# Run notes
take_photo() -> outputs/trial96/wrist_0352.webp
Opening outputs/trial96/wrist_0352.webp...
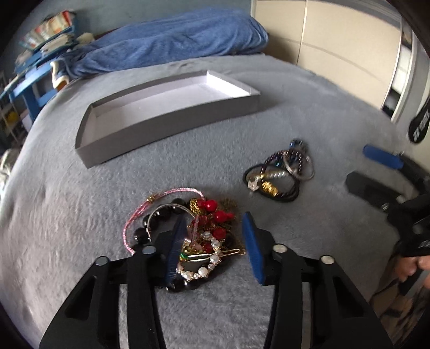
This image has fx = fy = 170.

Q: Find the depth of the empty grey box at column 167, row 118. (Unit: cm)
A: 19.3
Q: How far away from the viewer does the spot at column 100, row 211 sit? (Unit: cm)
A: 14.0
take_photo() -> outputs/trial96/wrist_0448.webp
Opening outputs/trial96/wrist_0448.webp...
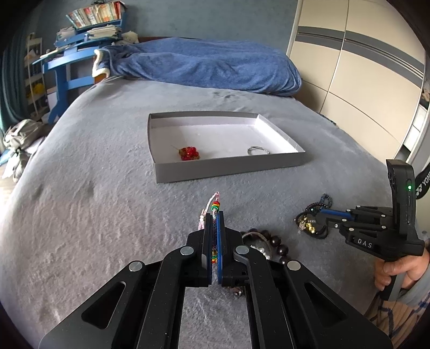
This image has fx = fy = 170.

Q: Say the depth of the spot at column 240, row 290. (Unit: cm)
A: 12.7
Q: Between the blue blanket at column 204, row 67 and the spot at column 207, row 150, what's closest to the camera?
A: spot at column 207, row 150
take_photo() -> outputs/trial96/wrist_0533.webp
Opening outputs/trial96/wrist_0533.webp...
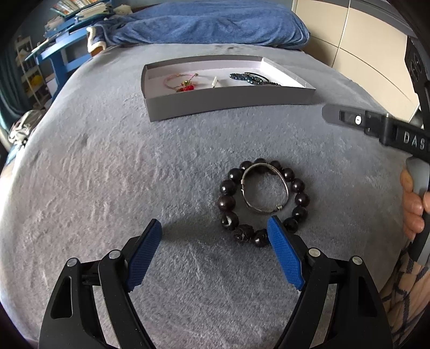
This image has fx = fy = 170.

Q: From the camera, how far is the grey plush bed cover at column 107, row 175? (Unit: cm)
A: 14.5
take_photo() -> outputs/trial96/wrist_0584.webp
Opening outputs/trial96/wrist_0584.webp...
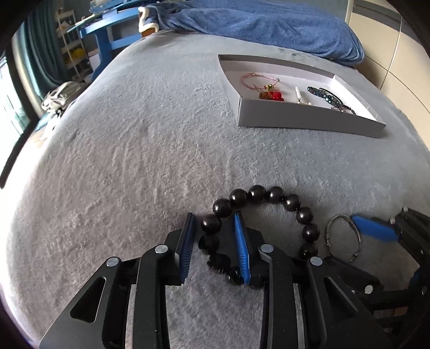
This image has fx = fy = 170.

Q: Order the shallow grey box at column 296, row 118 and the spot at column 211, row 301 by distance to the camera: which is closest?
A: spot at column 211, row 301
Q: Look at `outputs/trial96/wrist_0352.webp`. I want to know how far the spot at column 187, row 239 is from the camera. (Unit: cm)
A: 11.1
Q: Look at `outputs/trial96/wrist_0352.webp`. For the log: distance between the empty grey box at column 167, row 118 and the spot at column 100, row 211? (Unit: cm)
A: 13.5
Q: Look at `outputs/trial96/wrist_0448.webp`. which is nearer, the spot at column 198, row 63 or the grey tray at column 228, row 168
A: grey tray at column 228, row 168
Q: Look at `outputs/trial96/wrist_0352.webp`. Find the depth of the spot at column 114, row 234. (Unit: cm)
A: 12.5
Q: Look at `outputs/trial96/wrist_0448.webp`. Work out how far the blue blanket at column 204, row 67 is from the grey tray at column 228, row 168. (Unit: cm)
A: 86.7
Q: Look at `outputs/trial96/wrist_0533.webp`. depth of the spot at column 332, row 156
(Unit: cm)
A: 18.0
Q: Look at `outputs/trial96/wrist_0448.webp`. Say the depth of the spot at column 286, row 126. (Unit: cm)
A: 52.0
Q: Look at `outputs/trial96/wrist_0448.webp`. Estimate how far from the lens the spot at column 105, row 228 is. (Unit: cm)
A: 15.5
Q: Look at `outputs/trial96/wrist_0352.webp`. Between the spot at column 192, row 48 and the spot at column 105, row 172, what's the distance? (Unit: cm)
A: 92.6
